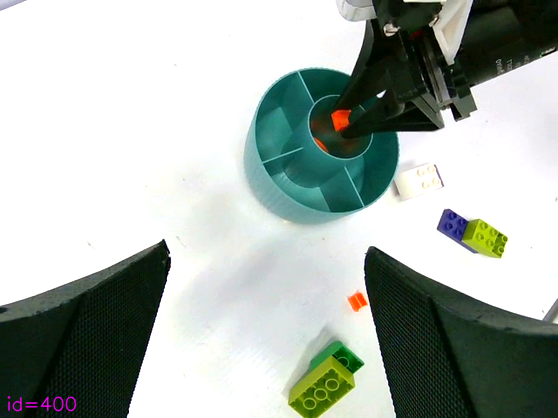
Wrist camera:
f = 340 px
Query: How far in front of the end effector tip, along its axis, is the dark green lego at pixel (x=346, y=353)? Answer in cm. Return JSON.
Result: {"value_cm": 2.8}
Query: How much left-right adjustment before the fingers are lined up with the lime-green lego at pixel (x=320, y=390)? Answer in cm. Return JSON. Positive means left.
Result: {"left_cm": -4.8}
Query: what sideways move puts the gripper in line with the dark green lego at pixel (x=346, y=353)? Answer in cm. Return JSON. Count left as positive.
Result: {"left_cm": -7.6}
